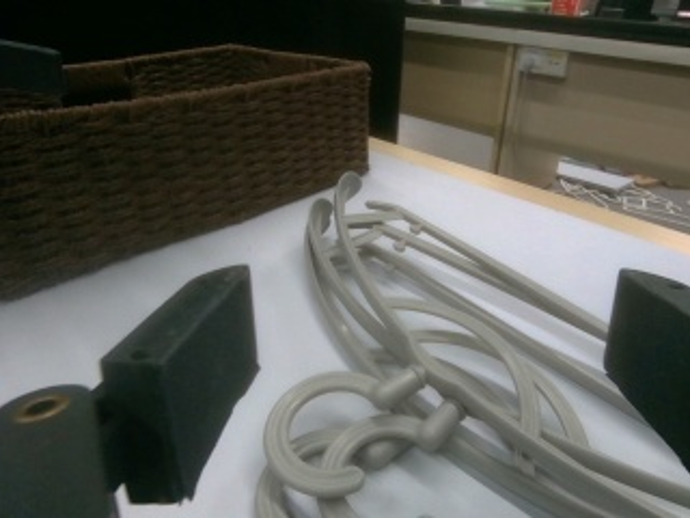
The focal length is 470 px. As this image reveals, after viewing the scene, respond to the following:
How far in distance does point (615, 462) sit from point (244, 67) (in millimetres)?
638

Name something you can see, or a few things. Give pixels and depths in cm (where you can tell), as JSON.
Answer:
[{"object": "hangers", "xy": [415, 357]}, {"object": "basket", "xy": [147, 139], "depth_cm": 37.6}]

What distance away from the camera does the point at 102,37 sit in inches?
32.10

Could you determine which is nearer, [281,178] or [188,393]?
[188,393]

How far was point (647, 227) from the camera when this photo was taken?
467 mm

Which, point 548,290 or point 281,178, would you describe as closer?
point 548,290

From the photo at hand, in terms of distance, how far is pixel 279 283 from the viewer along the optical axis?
0.36 metres

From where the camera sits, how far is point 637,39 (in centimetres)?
136.3

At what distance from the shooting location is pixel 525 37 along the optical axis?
1.59 m

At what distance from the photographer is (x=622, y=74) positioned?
1.46 metres

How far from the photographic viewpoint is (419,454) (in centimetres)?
22.9

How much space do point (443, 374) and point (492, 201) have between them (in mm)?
302

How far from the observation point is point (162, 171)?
392mm

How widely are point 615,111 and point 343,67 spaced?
1.41 metres

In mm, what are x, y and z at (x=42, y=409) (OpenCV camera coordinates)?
(-41, 20, 67)

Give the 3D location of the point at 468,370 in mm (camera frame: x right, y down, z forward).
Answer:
(75, 67, 278)

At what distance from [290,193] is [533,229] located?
0.24 meters

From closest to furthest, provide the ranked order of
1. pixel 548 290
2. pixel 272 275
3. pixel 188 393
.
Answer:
1. pixel 188 393
2. pixel 548 290
3. pixel 272 275
